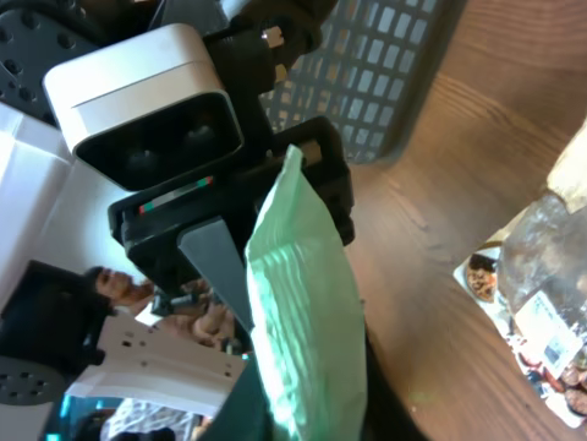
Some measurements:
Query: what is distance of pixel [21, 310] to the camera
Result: 32.1 cm
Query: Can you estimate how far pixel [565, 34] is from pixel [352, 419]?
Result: 38.8 cm
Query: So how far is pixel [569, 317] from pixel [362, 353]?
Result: 23.7 cm
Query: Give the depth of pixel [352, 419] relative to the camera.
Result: 7.1 cm
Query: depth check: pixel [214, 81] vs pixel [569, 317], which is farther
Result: Pixel [569, 317]
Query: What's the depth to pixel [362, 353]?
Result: 7.8 cm
